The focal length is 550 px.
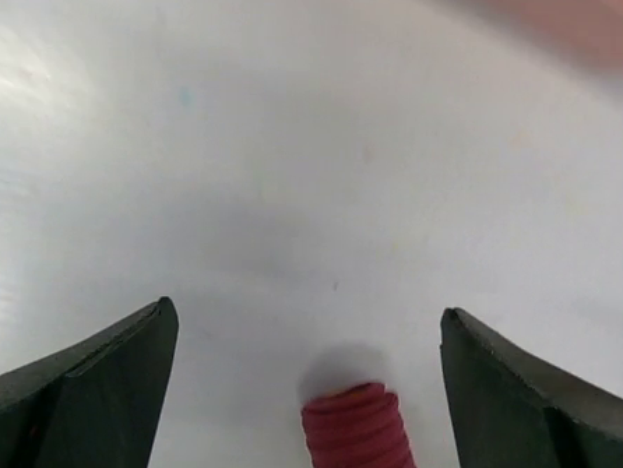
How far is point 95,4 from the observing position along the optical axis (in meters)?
0.244

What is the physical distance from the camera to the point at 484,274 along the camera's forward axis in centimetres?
34.4

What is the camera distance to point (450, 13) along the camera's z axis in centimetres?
30.6

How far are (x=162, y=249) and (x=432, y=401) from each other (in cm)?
19.5

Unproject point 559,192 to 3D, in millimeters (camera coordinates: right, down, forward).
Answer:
(164, -28, 355)

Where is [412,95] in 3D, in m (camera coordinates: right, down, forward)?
(0.057, -0.077, 0.306)

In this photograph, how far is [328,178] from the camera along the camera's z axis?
297mm

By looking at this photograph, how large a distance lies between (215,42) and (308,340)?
0.535 ft

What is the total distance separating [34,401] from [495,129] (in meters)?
0.304

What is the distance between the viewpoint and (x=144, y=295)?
0.272 m

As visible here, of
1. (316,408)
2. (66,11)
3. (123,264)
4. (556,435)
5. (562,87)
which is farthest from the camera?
(562,87)

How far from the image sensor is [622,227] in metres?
0.382

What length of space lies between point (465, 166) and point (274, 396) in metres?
0.175

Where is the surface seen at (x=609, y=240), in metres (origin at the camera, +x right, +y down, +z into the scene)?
(0.212, 0.005, 0.379)

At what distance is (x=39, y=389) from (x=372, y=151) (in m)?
0.240

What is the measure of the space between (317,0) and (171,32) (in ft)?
0.248

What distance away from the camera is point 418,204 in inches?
12.55

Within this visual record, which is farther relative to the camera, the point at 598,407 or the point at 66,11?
the point at 66,11

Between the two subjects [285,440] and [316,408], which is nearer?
[316,408]

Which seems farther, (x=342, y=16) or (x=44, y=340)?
(x=342, y=16)

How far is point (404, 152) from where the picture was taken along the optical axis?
31.0 cm

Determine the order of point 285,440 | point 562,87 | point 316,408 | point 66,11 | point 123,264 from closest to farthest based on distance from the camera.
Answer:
point 66,11 < point 123,264 < point 316,408 < point 285,440 < point 562,87

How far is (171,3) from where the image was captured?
0.836ft
